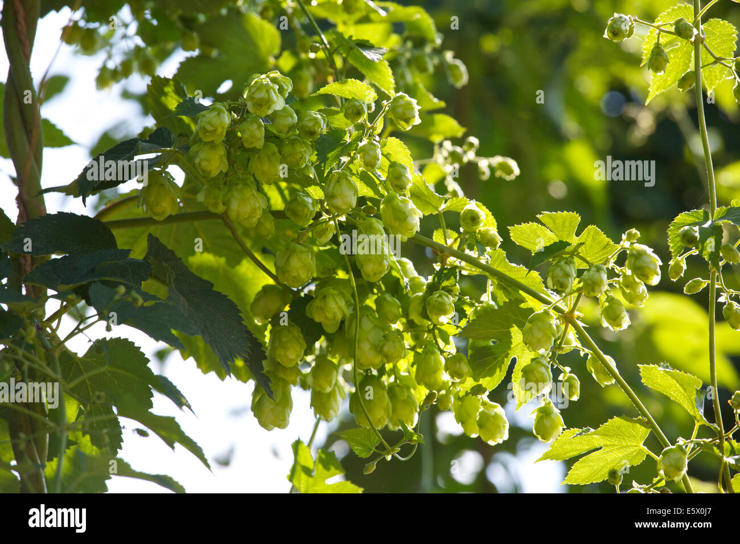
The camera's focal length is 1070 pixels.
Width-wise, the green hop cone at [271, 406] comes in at two centimetres.
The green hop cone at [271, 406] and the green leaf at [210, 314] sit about seven centimetres from each other.
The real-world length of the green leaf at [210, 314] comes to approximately ten centimetres.
